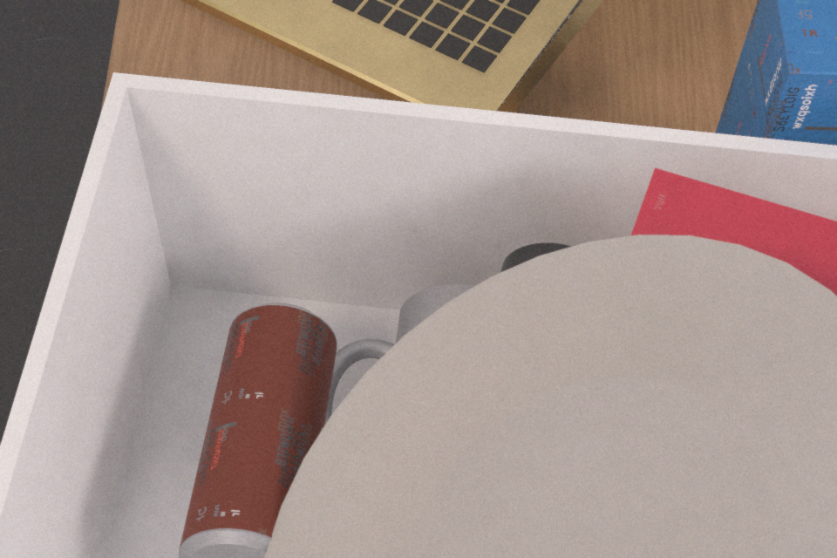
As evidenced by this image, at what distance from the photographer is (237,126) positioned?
658 millimetres

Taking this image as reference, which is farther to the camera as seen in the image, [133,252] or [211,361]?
[211,361]

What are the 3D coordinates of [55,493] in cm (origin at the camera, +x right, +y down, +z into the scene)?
(-15.4, 9.1, 59.6)

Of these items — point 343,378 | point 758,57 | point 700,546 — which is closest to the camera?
point 700,546

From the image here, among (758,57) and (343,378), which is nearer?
(758,57)

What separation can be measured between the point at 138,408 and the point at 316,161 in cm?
16.9

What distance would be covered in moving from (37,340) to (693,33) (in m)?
0.503

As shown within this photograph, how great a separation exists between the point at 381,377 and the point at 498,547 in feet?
0.330

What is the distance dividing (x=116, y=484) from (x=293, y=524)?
0.498ft

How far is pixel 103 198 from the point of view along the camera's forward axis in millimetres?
623

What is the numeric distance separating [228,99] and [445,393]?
168mm

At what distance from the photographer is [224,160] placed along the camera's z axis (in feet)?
2.233

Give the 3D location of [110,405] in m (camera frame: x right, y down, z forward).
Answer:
(-0.148, 0.061, 0.674)

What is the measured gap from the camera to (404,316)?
0.715m

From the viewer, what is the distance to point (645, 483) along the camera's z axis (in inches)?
20.90

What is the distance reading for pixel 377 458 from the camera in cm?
59.7

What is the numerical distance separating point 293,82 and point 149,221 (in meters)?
0.190

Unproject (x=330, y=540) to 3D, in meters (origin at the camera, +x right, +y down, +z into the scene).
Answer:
(-0.036, 0.108, 0.581)

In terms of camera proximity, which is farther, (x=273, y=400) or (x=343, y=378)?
(x=343, y=378)

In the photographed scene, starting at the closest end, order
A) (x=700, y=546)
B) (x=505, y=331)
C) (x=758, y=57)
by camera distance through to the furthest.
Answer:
(x=700, y=546), (x=505, y=331), (x=758, y=57)

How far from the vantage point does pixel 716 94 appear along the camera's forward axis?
0.873m

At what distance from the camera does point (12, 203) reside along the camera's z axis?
1750 millimetres

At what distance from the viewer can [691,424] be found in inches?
21.10
